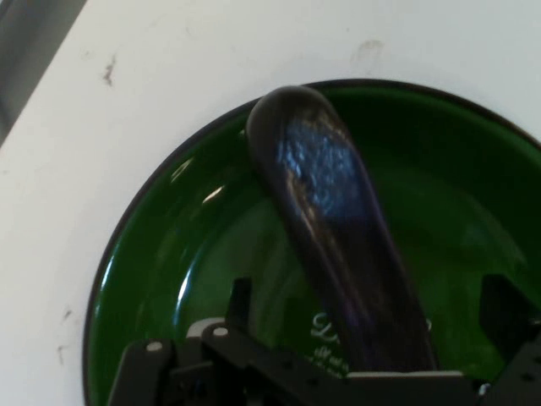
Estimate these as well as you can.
pixel (5, 390) camera depth	26.3 centimeters
pixel (108, 105) camera range	29.2 centimeters
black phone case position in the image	Not visible
camera-to-green plate located at (169, 254) distance	25.4 centimeters
